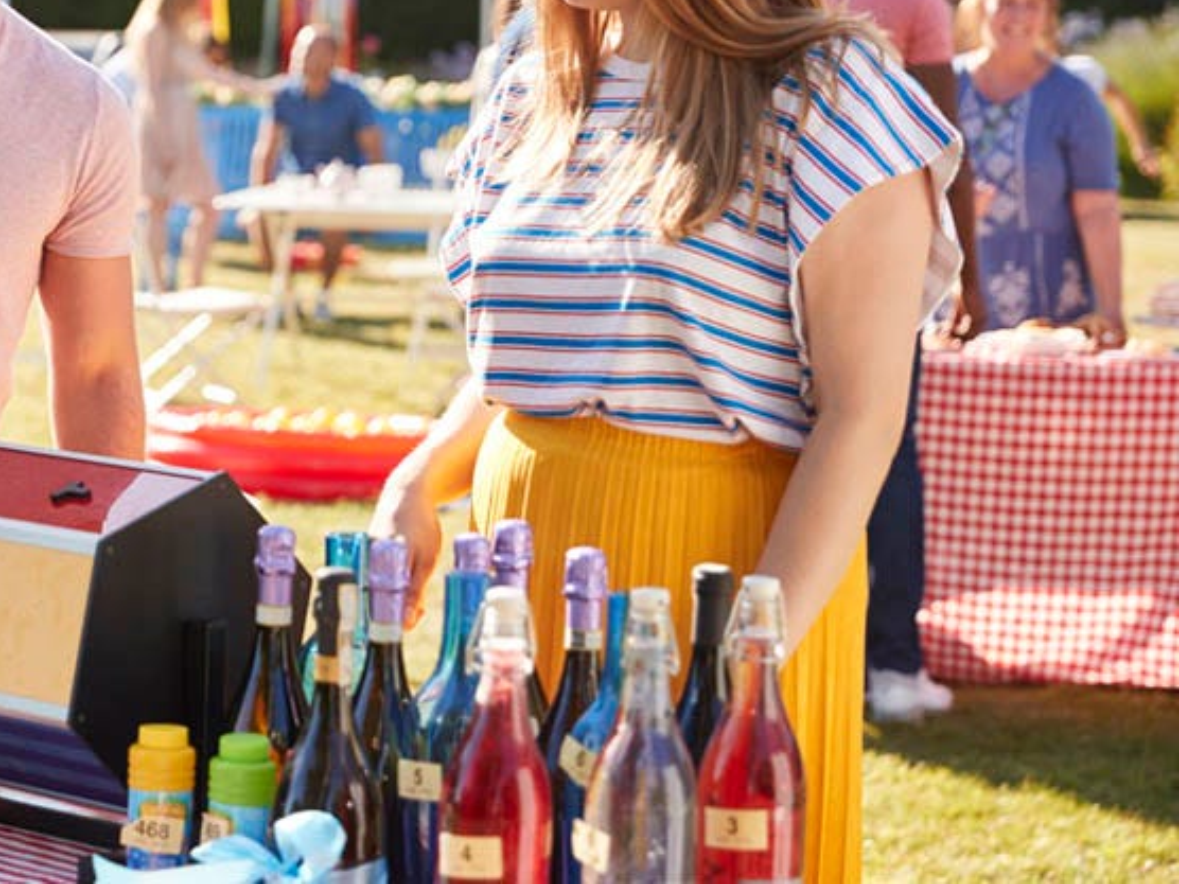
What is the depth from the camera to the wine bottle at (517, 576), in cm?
357.0
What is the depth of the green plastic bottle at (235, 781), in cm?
354.4
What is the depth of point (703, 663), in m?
3.450
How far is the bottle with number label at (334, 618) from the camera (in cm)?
362.9
